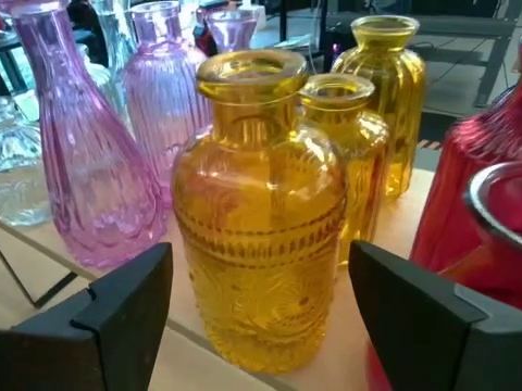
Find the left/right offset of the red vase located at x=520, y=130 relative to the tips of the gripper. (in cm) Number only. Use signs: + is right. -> +9.0
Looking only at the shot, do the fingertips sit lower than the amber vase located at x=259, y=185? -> yes
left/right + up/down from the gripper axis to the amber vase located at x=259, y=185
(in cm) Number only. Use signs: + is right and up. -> [-0.2, +2.2]
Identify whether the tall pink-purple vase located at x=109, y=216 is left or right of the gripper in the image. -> left
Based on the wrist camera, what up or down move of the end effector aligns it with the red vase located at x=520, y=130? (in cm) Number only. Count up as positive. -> +3.5
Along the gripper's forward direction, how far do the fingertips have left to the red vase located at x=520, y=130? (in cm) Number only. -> 2.6
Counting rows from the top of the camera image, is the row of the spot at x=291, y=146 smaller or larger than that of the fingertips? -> smaller
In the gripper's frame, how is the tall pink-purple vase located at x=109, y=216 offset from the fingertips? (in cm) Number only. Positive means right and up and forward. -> [-8.0, -2.6, +8.9]
